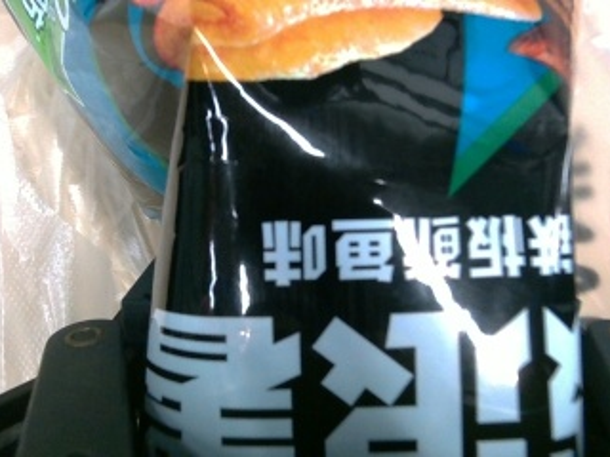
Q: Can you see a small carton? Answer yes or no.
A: No.
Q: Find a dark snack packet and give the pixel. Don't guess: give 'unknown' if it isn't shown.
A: <349, 191>
